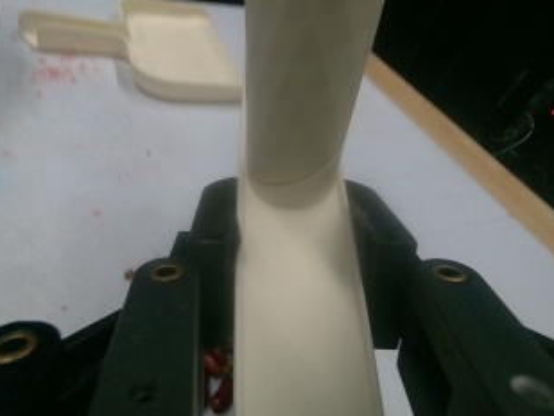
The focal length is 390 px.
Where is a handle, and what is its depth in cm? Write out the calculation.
Location: (54, 33)
Edges: (21, 29), (126, 39)
Size in the image = sqrt((126 - 21)^2 + (39 - 29)^2) = 105 px
Actual size: about 8.4 cm
Distance from the camera = focal length * actual size / size in the image = 390 * 8.4 / 105 = 31.2 cm
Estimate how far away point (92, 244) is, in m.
0.205
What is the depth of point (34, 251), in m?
0.194
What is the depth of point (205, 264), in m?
0.079
